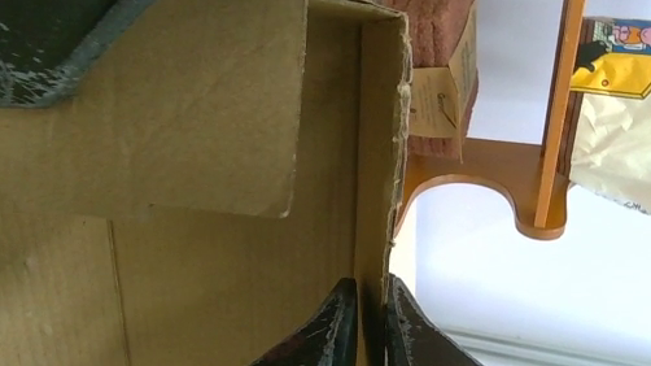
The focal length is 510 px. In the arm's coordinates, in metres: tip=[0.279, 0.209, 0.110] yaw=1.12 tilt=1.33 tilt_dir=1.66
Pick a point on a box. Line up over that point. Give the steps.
Box: at (88, 231)
Where the gripper would land: (189, 260)
Gap right in the image ≈ -0.008 m
Gap up in the image ≈ 0.009 m
Image right, in the arm's axes = (cos(yaw), sin(yaw)) = (cos(1.12), sin(1.12)) = (0.436, 0.900)
Image up, in the arm's axes = (-sin(yaw), cos(yaw)) = (-0.900, 0.436)
Move = gap right × image right + gap up × image up = -0.008 × (0.436, 0.900) + 0.009 × (-0.900, 0.436) = (-0.012, -0.003) m
Goal = tip + move = (0.279, 0.209) + (-0.012, -0.003) = (0.267, 0.206) m
Length of the move = √((-0.012)² + (-0.003)²) = 0.012 m
Lined up before moving (within 0.02 m)? 0.012 < 0.02, so yes
